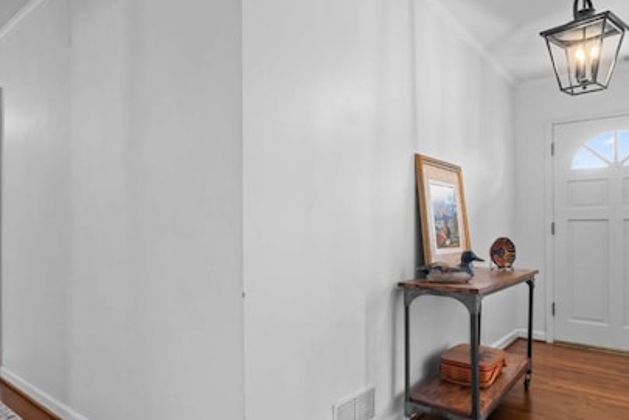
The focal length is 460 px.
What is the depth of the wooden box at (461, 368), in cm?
267.6
